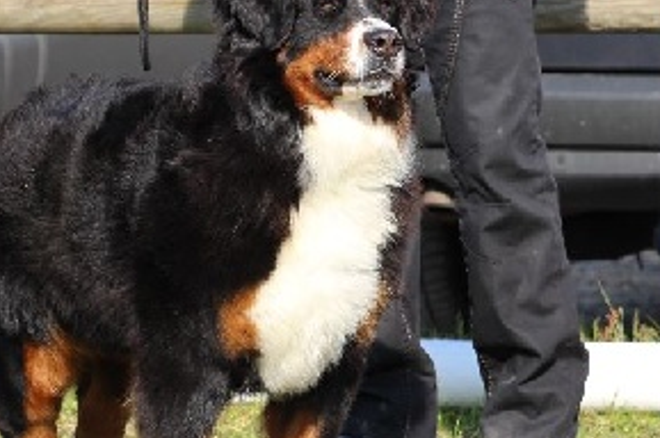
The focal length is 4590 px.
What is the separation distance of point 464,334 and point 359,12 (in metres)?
4.81

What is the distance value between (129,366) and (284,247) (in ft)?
2.48

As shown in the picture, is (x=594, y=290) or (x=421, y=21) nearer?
(x=421, y=21)

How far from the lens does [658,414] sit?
11988mm

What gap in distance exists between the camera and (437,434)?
36.8 ft

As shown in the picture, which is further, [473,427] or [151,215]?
[473,427]

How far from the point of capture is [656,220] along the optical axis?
1413 cm

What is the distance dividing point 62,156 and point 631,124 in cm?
333

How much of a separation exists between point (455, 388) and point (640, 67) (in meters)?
1.13

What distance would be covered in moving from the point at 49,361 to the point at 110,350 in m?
0.29

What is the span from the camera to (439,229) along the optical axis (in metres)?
13.1

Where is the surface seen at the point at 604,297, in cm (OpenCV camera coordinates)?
(79, 23, 1328)

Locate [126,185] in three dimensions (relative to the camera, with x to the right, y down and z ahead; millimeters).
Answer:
(-403, -66, 9085)

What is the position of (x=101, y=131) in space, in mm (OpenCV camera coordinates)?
(-464, -179, 9325)

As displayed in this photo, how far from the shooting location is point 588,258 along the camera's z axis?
14.4 metres

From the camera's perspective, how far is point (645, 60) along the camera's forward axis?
1253cm

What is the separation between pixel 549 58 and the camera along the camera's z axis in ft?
40.9

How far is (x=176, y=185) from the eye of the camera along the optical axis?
29.2 feet

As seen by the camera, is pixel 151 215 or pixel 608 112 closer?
pixel 151 215

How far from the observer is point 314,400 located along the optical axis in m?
9.12

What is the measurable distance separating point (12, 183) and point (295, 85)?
0.95 meters
